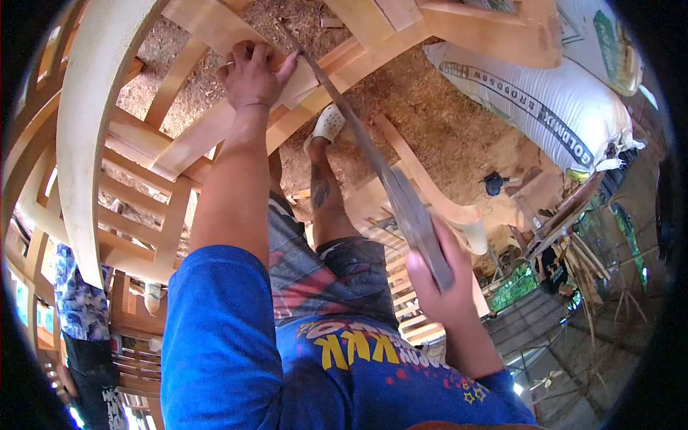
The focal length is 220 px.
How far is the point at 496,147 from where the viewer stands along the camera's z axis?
1.29 m

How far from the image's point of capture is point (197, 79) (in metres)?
0.57

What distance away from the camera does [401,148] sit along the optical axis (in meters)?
0.78

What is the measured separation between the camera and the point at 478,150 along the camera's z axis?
1.27 m

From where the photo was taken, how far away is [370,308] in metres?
0.45

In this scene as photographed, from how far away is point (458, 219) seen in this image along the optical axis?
564 mm

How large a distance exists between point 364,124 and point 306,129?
0.850ft

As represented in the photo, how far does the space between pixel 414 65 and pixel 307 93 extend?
642 millimetres

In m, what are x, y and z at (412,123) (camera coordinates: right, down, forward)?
(0.349, -0.422, 0.997)

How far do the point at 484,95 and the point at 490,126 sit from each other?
2.056 feet

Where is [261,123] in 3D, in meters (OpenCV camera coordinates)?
(-0.130, -0.136, 0.320)

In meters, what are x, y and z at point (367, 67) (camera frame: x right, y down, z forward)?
(0.054, -0.290, 0.386)

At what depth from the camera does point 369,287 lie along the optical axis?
48.8cm

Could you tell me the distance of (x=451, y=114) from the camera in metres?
0.99

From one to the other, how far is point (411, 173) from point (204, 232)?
0.68 metres

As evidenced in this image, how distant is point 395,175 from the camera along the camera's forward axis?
0.711ft

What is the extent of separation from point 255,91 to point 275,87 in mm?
35

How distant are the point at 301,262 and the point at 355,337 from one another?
23.9cm

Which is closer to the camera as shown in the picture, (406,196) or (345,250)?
(406,196)
